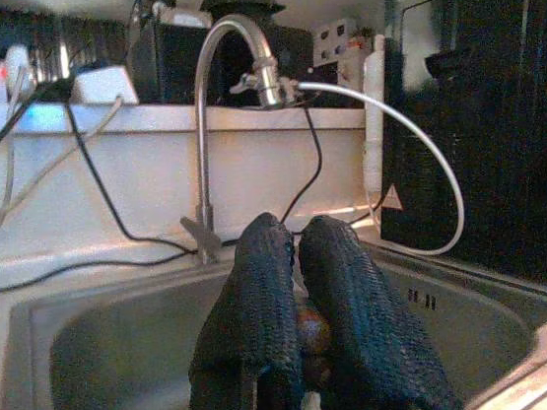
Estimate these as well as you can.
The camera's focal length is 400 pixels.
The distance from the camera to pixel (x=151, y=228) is 60.9 cm.
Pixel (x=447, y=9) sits 56.3 cm from the camera.
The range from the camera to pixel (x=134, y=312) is 50.0 cm.
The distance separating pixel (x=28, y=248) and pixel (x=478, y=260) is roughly 61.9 cm.
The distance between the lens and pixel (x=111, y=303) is 47.9 cm.
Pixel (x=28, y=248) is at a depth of 51.7 cm.
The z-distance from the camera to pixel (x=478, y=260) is 56.5 cm.
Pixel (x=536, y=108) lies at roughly 48.3 cm from the camera.
